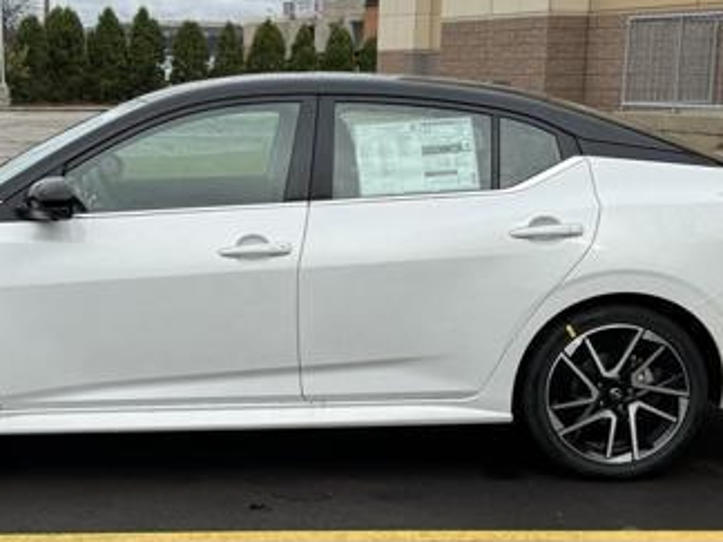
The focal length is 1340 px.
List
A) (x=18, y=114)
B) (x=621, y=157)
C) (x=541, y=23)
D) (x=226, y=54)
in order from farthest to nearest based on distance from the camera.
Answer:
1. (x=226, y=54)
2. (x=18, y=114)
3. (x=541, y=23)
4. (x=621, y=157)

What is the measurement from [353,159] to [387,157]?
137mm

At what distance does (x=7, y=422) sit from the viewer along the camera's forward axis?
5.09 metres

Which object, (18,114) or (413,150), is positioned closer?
(413,150)

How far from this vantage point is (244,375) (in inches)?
205

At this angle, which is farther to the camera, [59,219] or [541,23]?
[541,23]

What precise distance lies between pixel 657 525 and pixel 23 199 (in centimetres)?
268

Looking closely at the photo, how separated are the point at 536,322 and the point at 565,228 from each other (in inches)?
15.1

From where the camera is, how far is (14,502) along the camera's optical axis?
16.4 ft

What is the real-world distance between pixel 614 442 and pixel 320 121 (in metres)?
1.74

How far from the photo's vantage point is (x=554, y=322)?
5.38m

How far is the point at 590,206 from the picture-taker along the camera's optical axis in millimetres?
5377

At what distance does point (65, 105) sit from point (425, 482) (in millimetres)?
51330

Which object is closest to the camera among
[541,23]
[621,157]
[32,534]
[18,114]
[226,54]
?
[32,534]

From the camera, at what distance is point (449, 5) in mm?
25927

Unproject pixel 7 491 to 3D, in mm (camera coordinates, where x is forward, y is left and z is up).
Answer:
(5141, 1390, -869)

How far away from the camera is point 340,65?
5516cm

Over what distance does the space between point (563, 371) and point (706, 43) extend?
13.8 m

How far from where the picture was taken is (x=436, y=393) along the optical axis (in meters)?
5.33

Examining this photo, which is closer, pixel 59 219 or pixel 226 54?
pixel 59 219

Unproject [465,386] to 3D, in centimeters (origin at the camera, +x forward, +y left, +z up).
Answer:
(533, -41, -46)

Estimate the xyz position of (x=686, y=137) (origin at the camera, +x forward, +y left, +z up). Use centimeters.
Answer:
(1742, -409, 169)

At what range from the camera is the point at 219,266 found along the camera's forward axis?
16.7ft
